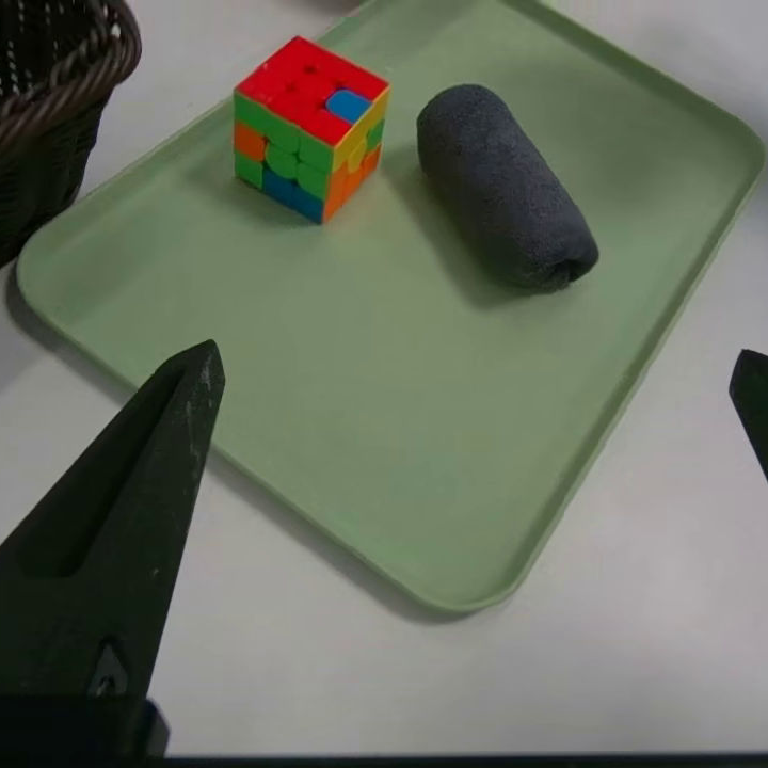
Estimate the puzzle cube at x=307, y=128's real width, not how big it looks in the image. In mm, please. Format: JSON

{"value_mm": 83}

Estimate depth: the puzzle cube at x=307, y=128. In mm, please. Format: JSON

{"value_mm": 312}

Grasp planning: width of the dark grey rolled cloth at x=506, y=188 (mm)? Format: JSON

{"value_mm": 56}

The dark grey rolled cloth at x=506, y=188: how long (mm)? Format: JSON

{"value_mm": 120}

